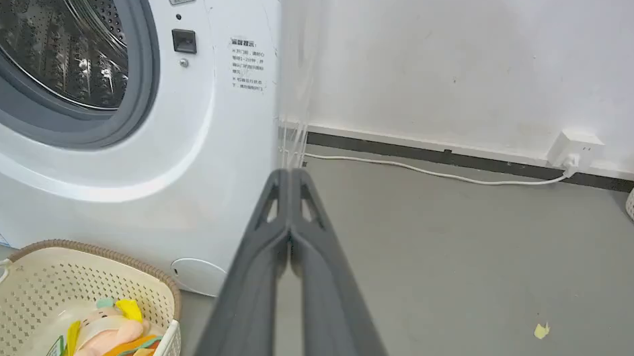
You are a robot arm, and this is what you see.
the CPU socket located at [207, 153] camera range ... no CPU socket in view
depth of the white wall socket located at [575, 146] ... 33.3 in
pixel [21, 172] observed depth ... 18.1 in
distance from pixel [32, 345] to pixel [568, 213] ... 50.0 in
